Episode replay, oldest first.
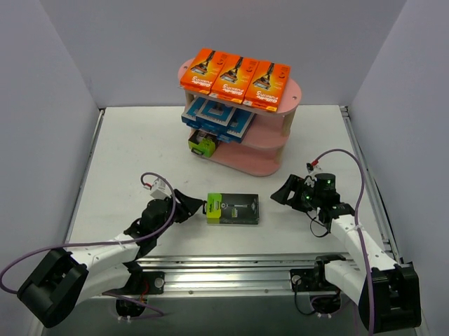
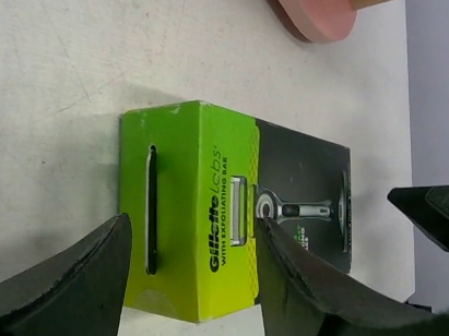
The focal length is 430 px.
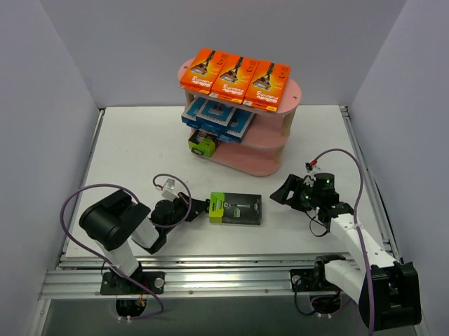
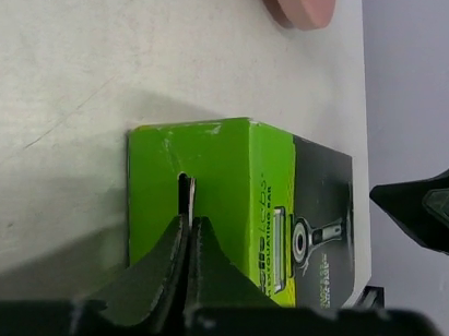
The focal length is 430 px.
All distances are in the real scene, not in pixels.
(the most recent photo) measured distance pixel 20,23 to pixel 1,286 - 7.9 cm
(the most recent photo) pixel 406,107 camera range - 72.7 cm
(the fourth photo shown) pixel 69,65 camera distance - 14.7 cm
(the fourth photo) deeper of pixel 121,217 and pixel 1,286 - pixel 121,217
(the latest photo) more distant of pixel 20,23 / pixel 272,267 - pixel 272,267
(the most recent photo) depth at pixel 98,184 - 15.7 cm
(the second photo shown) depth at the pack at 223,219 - 19.6 cm
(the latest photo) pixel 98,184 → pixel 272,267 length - 7.3 cm
